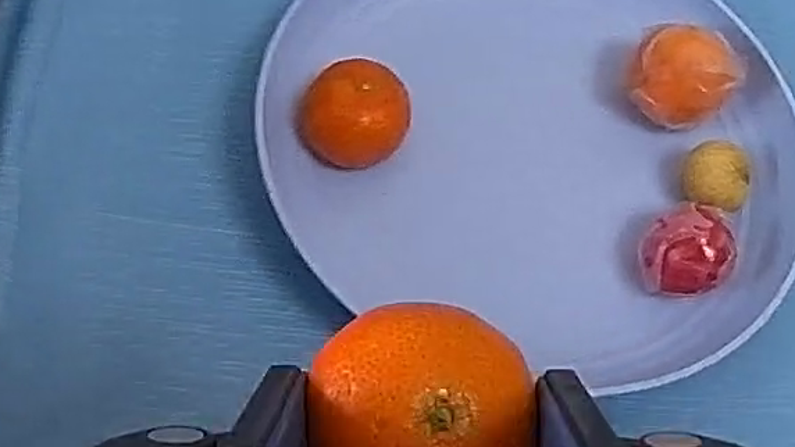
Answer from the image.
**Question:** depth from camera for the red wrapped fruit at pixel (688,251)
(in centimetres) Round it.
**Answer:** 34

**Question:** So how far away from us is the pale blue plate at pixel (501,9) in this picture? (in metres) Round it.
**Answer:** 0.40

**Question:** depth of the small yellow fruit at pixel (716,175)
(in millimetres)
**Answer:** 356

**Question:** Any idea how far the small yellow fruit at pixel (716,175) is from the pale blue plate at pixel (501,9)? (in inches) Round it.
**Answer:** 4

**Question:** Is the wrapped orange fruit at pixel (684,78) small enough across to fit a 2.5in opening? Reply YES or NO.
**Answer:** YES.

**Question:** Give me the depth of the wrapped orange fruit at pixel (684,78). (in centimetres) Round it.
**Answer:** 37

